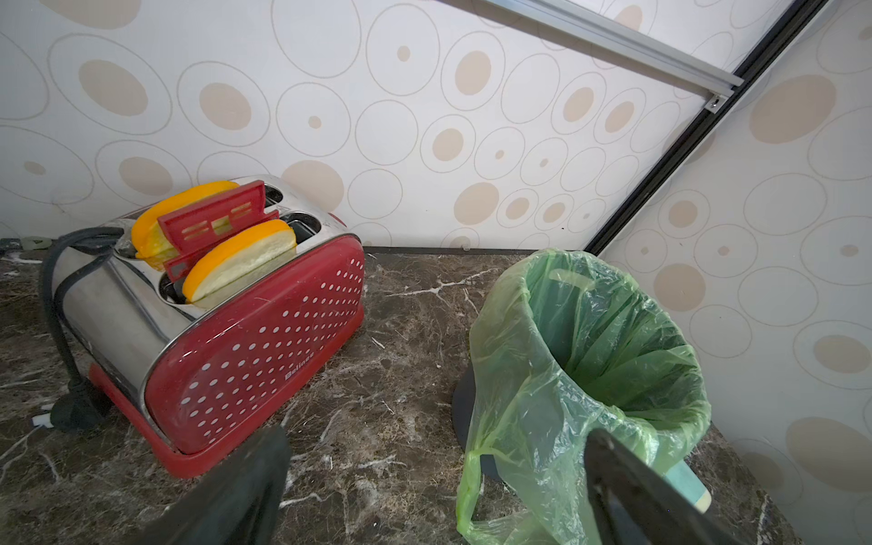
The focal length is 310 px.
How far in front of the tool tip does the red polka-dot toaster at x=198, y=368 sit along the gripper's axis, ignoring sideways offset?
11.8 cm

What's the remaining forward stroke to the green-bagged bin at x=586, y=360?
24.8 cm

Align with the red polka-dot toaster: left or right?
Left

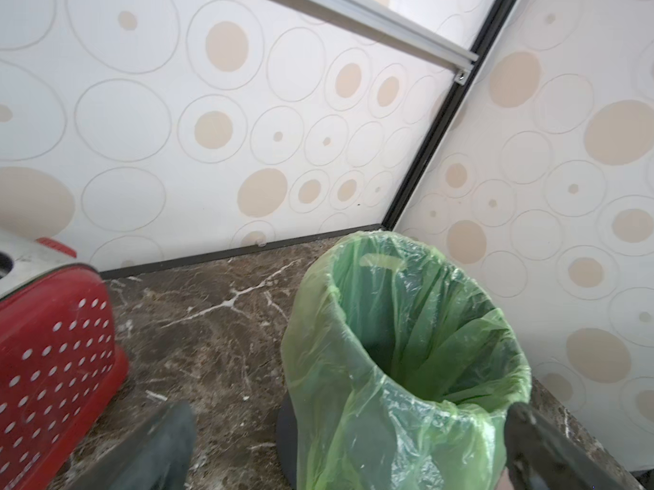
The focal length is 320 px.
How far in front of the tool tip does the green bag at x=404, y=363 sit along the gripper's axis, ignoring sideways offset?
23.6 cm

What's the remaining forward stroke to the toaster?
8.6 cm

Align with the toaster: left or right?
Left

